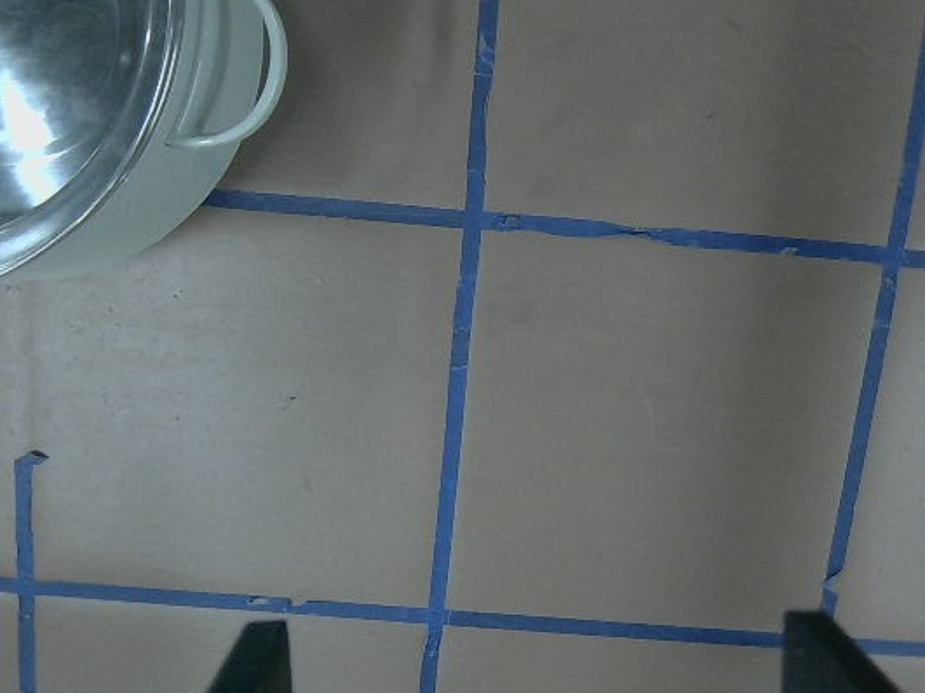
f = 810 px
So is the pot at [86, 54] left of the fingers, or right of them?
left
Tell me whether the pot is above or below the gripper axis in the wrist view, and how far.
up by 6.6 inches
Along the approach direction, how far must the gripper still advance to reach the pot?
9.5 inches
